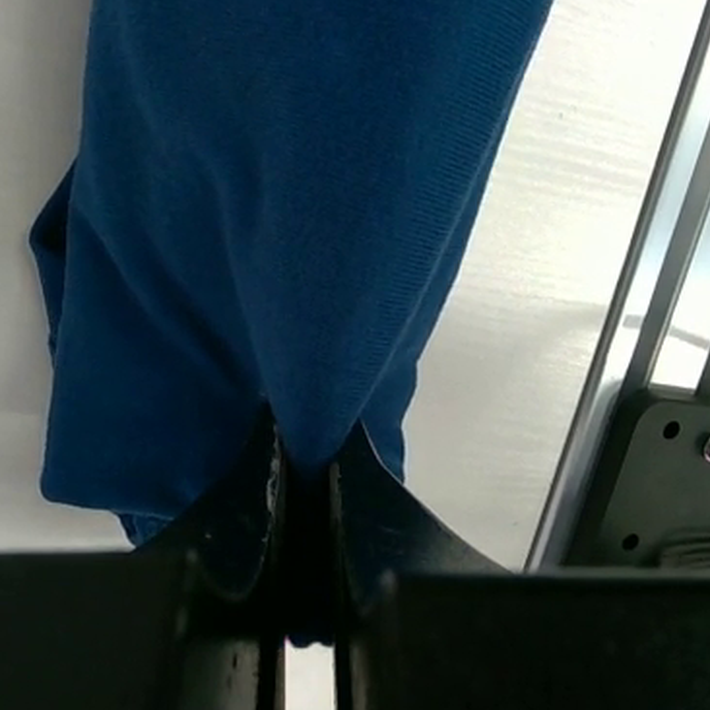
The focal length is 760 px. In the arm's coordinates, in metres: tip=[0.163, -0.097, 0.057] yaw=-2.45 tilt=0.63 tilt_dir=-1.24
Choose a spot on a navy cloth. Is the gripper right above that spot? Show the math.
Navy cloth: at (317, 26)
Going straight down, the gripper lands at: (259, 337)
Offset right in the picture ≈ -0.002 m
Offset up in the picture ≈ 0.071 m
Picture right, in the arm's axes = (cos(yaw), sin(yaw)) = (cos(-2.45), sin(-2.45)) = (-0.770, -0.638)
Picture up, in the arm's axes = (-sin(yaw), cos(yaw)) = (0.638, -0.770)
Move = offset right · picture right + offset up · picture up = -0.002 · (-0.770, -0.638) + 0.071 · (0.638, -0.770) = (0.047, -0.053) m
Goal = tip + move = (0.163, -0.097) + (0.047, -0.053) = (0.210, -0.150) m
Distance to move = √(0.047² + (-0.053)²) = 0.071 m
Lined up (within 0.02 m)? 0.071 ≥ 0.02, so no
